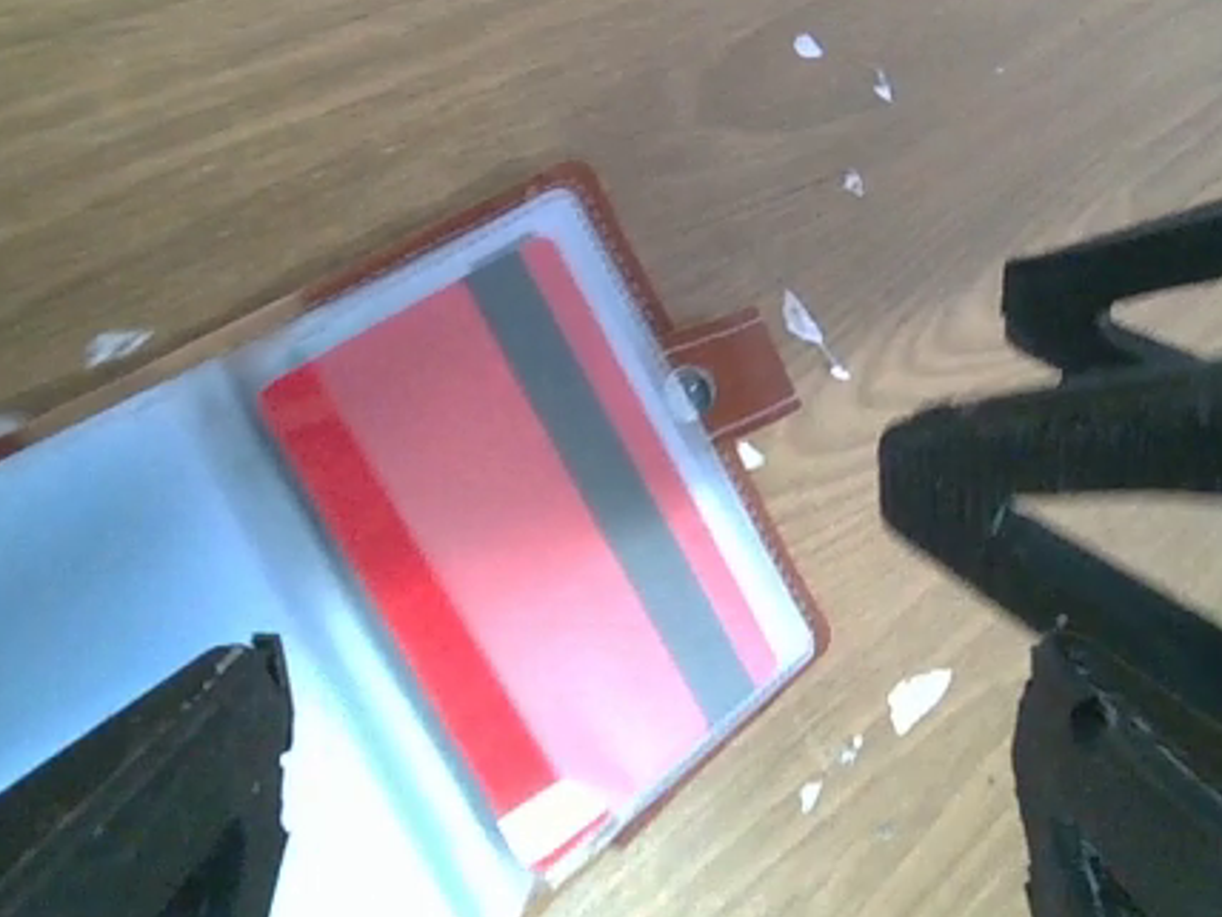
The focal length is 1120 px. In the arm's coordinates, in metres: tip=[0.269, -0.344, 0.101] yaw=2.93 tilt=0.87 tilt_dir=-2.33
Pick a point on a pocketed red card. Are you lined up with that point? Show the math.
Pocketed red card: pixel (489, 472)
Going straight down, the gripper lands at: (360, 678)
Error right in the picture ~ 0.018 m
Error up in the picture ~ 0.030 m
Picture right, in the arm's axes = (cos(yaw), sin(yaw)) = (cos(2.93), sin(2.93)) = (-0.978, 0.210)
Picture up, in the arm's axes = (-sin(yaw), cos(yaw)) = (-0.210, -0.978)
Move = error right * picture right + error up * picture up = 0.018 * (-0.978, 0.210) + 0.030 * (-0.210, -0.978) = (-0.024, -0.026) m
Goal = tip + move = (0.269, -0.344) + (-0.024, -0.026) = (0.245, -0.370) m
Length of the move = sqrt((-0.024)**2 + (-0.026)**2) = 0.035 m
Lined up (within 0.02 m)? 0.035 >= 0.02, so no
